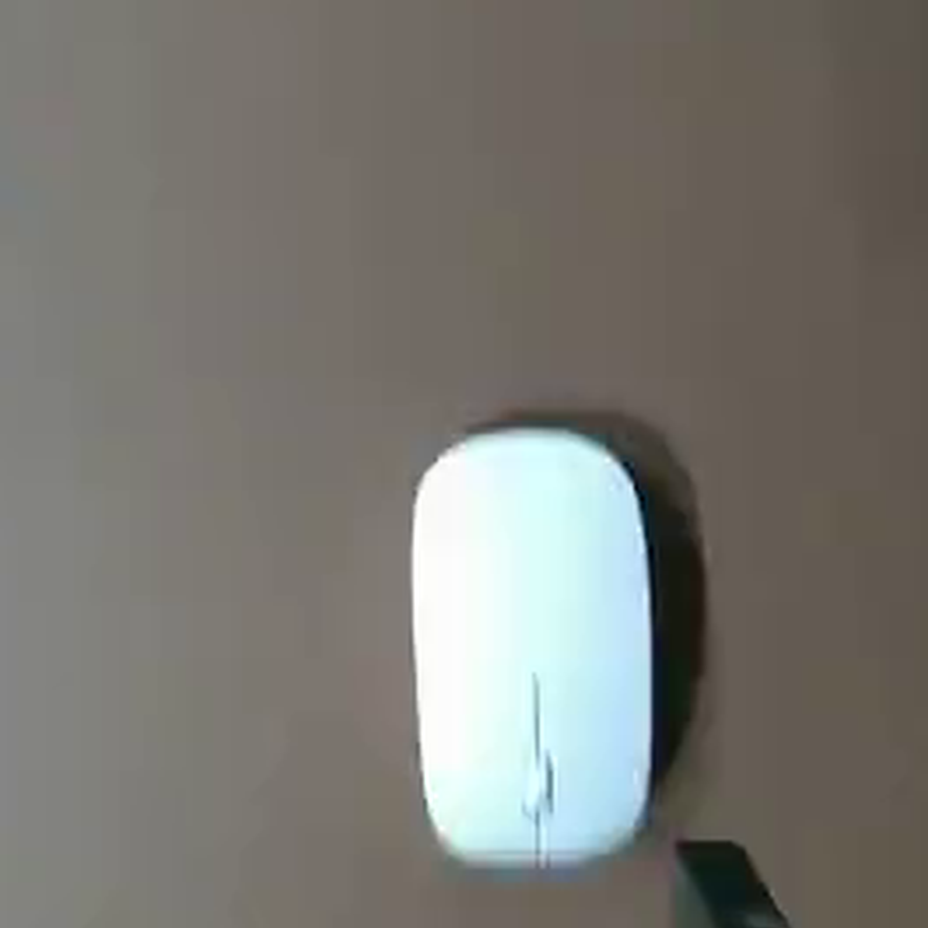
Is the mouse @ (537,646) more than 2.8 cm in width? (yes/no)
Yes.
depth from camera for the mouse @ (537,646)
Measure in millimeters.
Approx. 331 mm.
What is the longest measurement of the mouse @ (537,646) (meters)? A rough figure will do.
Approx. 0.11 m.
